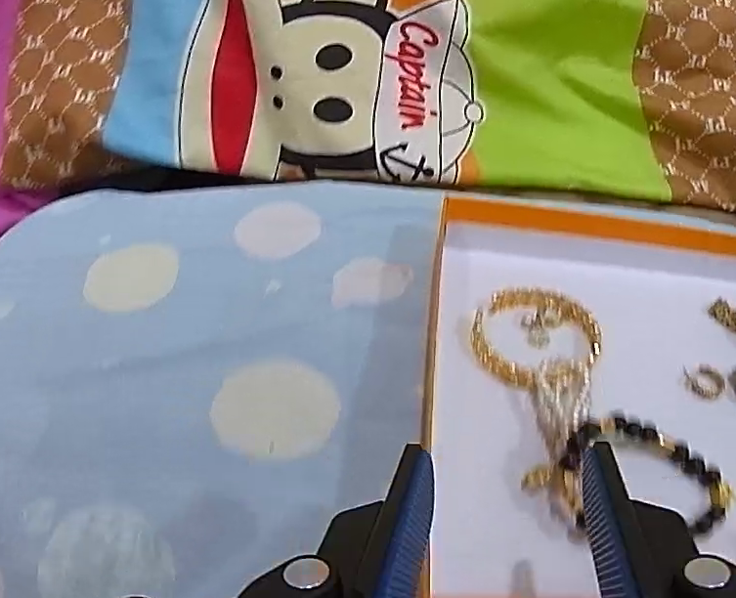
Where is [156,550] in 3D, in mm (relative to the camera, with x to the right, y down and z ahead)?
(-74, 81, 180)

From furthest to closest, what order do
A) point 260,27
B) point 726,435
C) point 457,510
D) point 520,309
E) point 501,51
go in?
point 501,51
point 260,27
point 520,309
point 726,435
point 457,510

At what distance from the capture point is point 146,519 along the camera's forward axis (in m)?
0.189

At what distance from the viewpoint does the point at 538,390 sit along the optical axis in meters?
0.230

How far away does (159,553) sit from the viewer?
0.179 metres

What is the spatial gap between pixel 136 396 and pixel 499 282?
175 millimetres

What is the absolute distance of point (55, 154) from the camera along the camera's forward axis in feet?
1.303

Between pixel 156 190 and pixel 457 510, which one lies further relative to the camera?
pixel 156 190

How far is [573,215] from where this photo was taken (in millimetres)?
293

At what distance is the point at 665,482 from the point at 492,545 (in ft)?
0.238

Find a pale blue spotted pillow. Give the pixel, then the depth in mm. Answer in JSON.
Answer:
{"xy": [115, 372], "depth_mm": 240}

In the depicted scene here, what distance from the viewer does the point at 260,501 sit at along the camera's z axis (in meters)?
0.196

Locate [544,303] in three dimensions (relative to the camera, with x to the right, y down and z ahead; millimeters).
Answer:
(81, 2, 269)

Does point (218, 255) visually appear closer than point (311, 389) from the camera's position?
No

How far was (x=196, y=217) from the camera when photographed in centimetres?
32.9

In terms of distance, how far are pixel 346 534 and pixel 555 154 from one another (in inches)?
14.79

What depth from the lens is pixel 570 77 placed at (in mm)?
417

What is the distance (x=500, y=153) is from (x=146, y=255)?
0.248 metres
